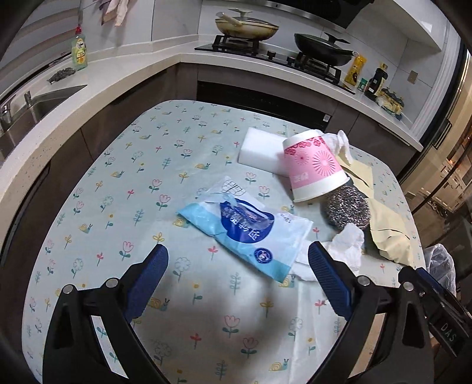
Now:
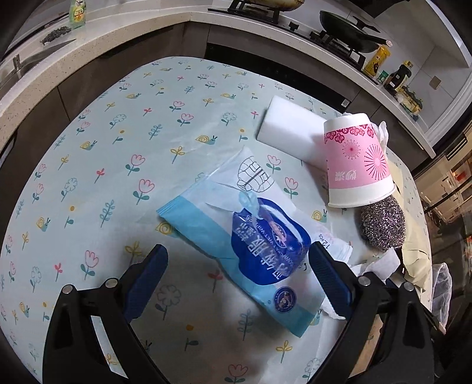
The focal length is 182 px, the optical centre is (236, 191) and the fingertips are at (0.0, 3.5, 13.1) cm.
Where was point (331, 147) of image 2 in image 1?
[288, 159]
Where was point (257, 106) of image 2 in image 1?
[238, 137]
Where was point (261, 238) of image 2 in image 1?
[237, 213]
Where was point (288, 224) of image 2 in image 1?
[258, 212]
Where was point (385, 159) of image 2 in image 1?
[334, 160]
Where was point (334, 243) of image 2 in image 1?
[295, 221]
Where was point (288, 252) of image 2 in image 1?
[257, 222]
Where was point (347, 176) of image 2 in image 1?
[302, 177]
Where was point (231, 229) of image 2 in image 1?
[220, 213]
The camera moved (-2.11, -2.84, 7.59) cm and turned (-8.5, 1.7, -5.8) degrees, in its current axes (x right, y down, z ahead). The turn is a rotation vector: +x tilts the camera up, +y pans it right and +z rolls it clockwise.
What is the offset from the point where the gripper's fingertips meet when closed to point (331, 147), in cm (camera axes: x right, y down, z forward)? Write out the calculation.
Same point in image 1: (288, 159)
Lens distortion: too large to triangulate
Depth by eye: about 15.1 cm
Right of the camera: about 8.9 cm
Down from the camera: about -4.2 cm
Offset = (right, down, depth) - fingertips = (8.9, -4.2, 15.1) - (0.0, 3.5, 13.1) = (8.9, -7.7, 2.0) cm
Between the fingers? no
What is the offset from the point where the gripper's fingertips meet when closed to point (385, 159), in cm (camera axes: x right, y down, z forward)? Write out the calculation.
Same point in image 1: (334, 160)
Lens distortion: too large to triangulate
Depth by eye: about 13.7 cm
Right of the camera: about 15.2 cm
Down from the camera: about -3.3 cm
Offset = (right, down, depth) - fingertips = (15.2, -3.3, 13.7) - (0.0, 3.5, 13.1) = (15.2, -6.8, 0.6) cm
Between the fingers? no
